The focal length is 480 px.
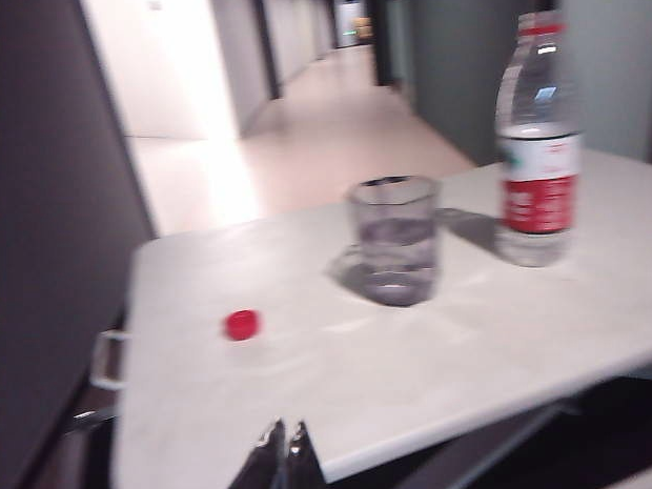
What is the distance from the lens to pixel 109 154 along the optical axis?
7.888 feet

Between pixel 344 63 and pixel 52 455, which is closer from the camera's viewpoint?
pixel 52 455

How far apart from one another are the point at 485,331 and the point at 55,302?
168.5cm

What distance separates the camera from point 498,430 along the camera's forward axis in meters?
0.500

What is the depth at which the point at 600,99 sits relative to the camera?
1.939m

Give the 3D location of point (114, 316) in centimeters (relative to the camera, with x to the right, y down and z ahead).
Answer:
(-94.7, 32.0, 216.0)

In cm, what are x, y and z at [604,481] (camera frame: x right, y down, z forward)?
(29.0, 24.7, 49.1)

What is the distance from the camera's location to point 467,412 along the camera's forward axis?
0.314 m

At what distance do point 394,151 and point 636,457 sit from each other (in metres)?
4.002

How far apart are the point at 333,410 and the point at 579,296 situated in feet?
0.811

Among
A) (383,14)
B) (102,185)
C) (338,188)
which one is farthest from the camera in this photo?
(383,14)

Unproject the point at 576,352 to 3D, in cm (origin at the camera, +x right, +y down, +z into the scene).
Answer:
(18.7, 8.1, 35.4)

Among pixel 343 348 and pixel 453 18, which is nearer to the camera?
pixel 343 348

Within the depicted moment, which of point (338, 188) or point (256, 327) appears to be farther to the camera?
point (338, 188)

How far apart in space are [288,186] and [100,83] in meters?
1.696

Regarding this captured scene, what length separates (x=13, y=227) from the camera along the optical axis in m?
1.499

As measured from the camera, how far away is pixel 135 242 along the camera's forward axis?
100.82 inches

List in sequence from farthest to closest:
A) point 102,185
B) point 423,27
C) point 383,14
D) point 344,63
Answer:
1. point 344,63
2. point 383,14
3. point 423,27
4. point 102,185

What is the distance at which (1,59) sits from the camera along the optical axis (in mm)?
1560

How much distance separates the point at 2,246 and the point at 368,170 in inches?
113.90

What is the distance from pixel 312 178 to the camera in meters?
3.990

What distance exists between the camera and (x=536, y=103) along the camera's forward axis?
42.1 centimetres

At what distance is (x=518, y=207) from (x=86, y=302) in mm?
1866
